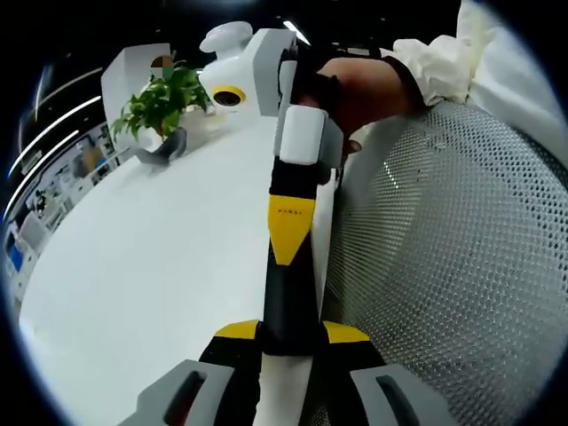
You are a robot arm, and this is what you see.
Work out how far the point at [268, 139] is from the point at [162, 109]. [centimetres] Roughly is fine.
35 cm
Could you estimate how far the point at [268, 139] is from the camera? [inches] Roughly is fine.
18 in
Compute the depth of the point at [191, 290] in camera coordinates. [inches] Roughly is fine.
6 in
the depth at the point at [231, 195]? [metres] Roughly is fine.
0.26 m
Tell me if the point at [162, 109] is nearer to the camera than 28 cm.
Nope
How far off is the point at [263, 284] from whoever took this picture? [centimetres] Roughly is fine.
15 cm
